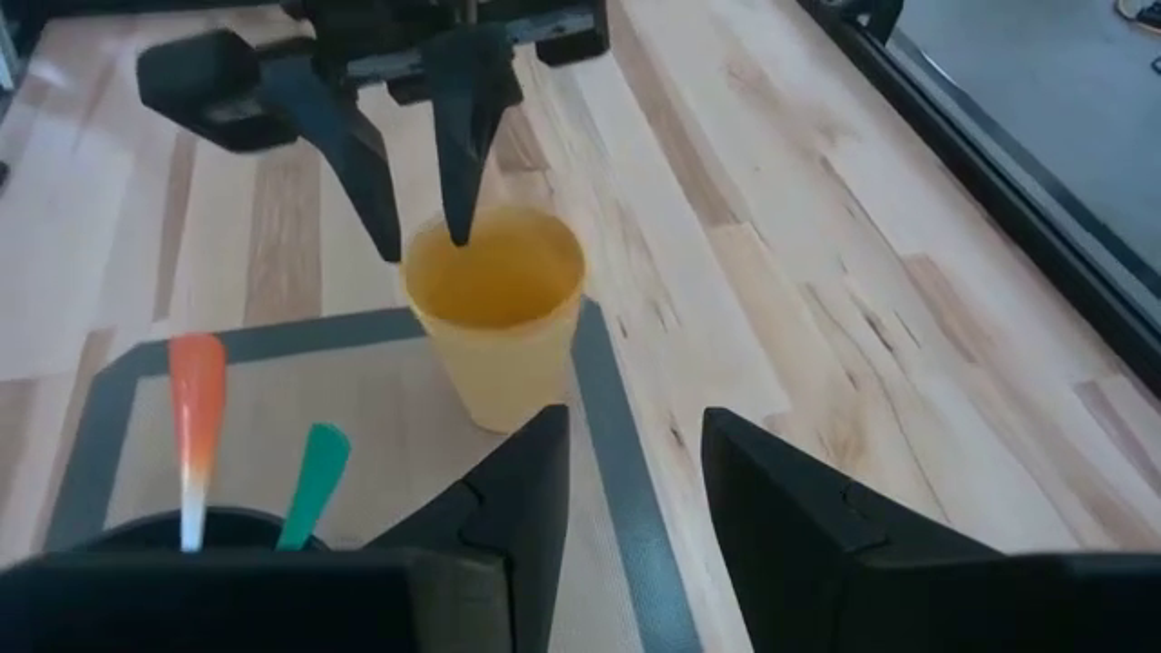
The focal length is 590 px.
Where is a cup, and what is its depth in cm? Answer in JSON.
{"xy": [494, 289], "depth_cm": 29.0}
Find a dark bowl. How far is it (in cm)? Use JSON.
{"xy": [240, 526], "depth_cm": 20.9}
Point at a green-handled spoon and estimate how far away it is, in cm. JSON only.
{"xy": [300, 519], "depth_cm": 20.7}
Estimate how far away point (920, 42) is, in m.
2.36
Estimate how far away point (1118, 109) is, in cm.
215.6
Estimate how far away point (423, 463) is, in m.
0.31
